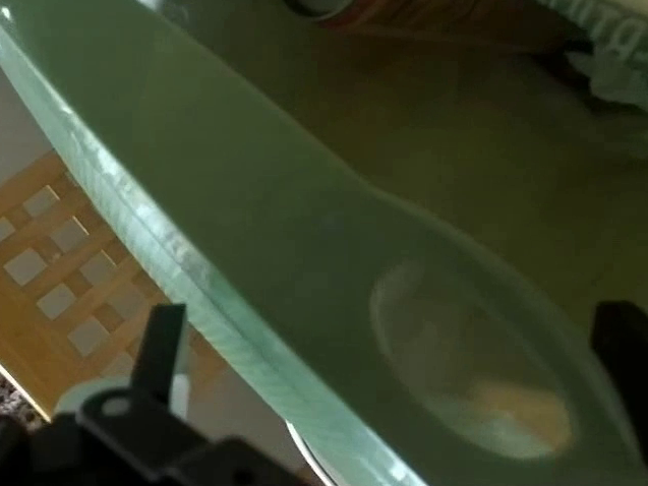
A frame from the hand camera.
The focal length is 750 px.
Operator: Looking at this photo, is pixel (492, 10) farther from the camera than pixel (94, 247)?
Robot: no
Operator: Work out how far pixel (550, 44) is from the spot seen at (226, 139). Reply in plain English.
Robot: Roughly 258 millimeters.
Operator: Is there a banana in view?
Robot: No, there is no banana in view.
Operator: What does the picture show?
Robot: A close-up of a green object with an oval opening, with black gripper parts at the edges and a wooden lattice surface at the left.
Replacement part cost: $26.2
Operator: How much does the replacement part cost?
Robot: The replacement part costs $26.2.
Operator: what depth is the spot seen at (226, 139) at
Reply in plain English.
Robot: Roughly 155 millimeters from the viewpoint.
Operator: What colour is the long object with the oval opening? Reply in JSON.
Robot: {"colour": "green"}
